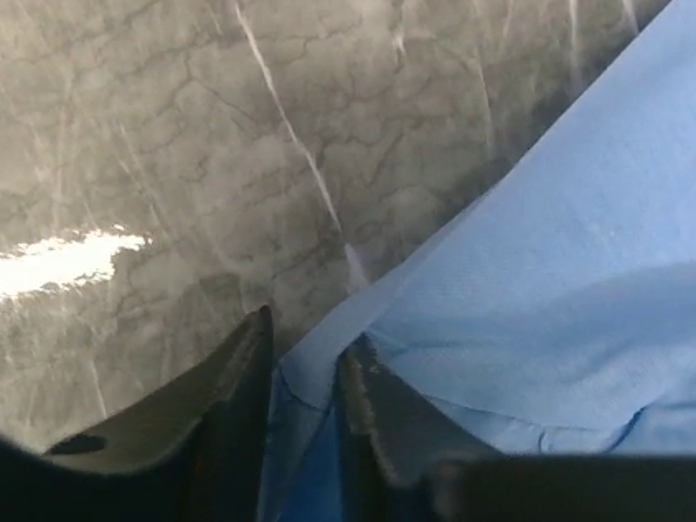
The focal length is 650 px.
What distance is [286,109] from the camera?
0.503 ft

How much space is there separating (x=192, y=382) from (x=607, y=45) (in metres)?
0.141

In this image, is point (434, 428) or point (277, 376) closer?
point (434, 428)

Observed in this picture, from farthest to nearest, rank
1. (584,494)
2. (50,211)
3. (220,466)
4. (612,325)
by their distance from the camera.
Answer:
(612,325) → (50,211) → (220,466) → (584,494)

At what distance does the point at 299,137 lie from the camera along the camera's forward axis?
15.4cm

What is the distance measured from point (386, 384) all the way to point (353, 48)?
89 mm

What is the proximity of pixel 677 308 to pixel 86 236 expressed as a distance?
145 mm

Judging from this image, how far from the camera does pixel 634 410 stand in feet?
0.535

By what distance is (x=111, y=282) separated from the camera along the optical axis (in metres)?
0.146

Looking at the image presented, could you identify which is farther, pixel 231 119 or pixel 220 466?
pixel 231 119

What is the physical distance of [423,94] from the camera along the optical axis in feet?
0.528

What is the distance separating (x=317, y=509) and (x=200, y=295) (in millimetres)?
58

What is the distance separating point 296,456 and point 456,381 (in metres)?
0.043

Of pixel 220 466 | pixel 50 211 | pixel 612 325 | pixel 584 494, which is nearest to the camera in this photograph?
pixel 584 494

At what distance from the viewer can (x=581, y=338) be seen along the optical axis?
0.161 metres

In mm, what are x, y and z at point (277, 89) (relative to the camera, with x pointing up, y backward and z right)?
(41, -152, -17)

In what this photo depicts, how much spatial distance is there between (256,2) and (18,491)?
0.137 meters

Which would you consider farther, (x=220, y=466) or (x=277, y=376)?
(x=277, y=376)

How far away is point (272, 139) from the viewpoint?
15.3 cm

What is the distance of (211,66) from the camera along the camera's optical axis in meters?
0.148

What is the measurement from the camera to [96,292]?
0.146 m

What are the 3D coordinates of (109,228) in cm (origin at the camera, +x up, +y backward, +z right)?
(0.8, -14.6, -5.5)

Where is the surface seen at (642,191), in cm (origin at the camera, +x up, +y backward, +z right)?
(1.7, -16.3, 7.4)
